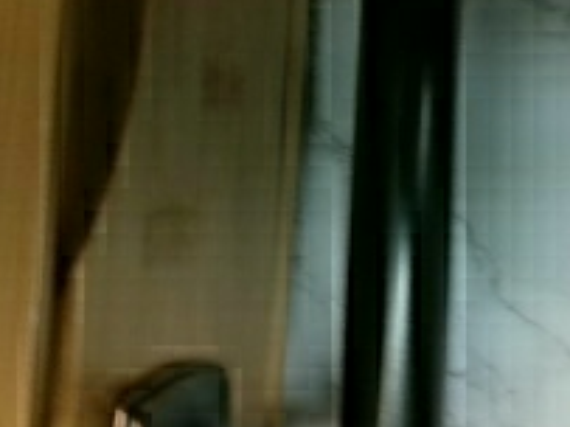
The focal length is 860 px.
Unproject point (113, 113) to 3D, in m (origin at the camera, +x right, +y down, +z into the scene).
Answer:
(-0.032, -0.019, 0.165)

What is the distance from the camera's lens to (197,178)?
19.9 cm

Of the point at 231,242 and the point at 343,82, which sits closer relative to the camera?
the point at 231,242

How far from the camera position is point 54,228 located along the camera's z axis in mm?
150

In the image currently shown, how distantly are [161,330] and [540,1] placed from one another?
0.146m

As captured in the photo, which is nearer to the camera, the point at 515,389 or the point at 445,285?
the point at 445,285

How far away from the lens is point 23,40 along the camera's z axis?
14.8cm

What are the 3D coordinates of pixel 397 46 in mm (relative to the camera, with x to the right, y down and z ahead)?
(22, -33, 170)

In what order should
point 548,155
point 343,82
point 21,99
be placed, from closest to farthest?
point 21,99 < point 548,155 < point 343,82

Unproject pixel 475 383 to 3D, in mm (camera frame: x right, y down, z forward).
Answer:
(56, 50, 253)

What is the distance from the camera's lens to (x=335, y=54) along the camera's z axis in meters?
0.269

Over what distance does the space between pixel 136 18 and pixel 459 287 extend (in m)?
0.132

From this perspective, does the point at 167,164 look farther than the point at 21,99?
Yes

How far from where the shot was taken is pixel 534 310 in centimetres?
24.8

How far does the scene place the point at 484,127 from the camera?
0.253 metres

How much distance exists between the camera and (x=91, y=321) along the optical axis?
0.163 m

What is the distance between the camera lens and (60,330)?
15.4 cm

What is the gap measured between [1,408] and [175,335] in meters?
0.050

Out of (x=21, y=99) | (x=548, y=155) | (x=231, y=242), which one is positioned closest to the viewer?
(x=21, y=99)

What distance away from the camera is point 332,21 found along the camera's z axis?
0.269m

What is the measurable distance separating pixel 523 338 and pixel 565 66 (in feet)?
0.264

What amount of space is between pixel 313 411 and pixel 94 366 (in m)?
0.117
